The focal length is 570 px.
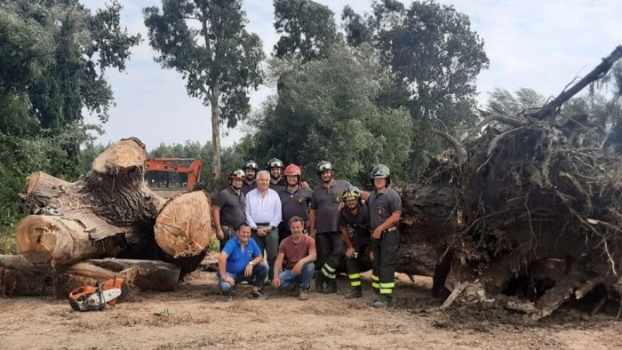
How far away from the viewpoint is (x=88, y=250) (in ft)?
23.6

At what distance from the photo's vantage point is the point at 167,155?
189 feet

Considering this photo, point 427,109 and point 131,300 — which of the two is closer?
point 131,300

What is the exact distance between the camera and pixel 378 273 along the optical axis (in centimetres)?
734

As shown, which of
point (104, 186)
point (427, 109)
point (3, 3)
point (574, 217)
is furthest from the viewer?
point (427, 109)

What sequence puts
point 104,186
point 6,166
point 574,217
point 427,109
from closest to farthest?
point 574,217 < point 104,186 < point 6,166 < point 427,109

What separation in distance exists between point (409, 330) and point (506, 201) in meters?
1.94

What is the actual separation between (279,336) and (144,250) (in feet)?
12.3

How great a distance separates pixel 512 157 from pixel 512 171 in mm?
209

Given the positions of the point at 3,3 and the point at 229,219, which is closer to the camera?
the point at 229,219

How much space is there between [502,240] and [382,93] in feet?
90.3

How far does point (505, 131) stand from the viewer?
638 cm

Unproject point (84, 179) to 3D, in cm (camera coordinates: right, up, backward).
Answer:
(-313, -7, -789)

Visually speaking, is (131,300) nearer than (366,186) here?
Yes

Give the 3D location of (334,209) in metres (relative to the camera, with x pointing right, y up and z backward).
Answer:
(0.32, -0.46, -7.62)

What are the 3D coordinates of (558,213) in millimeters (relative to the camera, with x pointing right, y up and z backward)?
(2682, -419, -6172)

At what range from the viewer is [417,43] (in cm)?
3591

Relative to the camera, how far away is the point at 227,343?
5023mm

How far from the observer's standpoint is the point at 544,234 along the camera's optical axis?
639 cm

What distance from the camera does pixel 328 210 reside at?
762 cm

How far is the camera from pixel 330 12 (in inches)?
1371

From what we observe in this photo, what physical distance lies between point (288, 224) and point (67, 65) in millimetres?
18984

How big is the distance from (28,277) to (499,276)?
18.8ft
